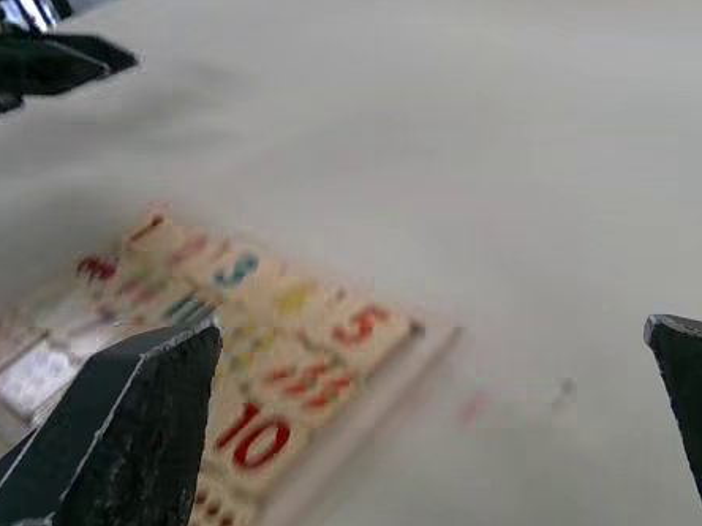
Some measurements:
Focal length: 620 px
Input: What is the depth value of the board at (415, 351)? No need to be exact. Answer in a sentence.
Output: The camera is separated from the board at (415, 351) by 22 cm.
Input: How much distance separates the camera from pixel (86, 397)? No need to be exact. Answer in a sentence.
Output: The scene depth at pixel (86, 397) is 7 cm.
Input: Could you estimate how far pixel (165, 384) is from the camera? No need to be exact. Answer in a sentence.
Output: The scene depth at pixel (165, 384) is 8 cm.
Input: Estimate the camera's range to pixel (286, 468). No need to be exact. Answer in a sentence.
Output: Measured from the camera, pixel (286, 468) is 20 cm away.
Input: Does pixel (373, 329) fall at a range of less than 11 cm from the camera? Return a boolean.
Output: false
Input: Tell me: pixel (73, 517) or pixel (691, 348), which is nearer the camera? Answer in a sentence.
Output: In this photo, of pixel (73, 517) and pixel (691, 348), the one closer to the camera is pixel (73, 517).
